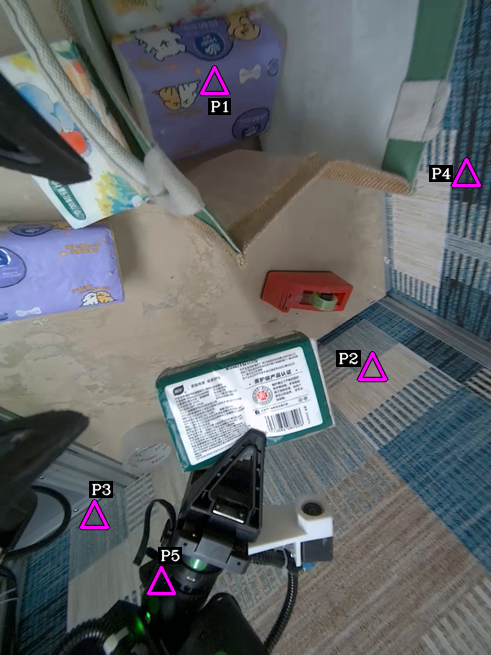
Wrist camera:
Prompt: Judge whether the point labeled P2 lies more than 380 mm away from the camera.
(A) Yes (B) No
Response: A

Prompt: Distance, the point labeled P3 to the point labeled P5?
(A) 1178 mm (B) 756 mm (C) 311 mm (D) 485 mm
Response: D

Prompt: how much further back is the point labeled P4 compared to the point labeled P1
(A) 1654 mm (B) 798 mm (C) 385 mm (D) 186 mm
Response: D

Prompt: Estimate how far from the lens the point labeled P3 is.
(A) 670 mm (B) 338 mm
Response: A

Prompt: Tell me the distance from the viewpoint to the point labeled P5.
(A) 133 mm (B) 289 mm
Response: B

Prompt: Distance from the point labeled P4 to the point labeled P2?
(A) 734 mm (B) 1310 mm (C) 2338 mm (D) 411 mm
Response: D

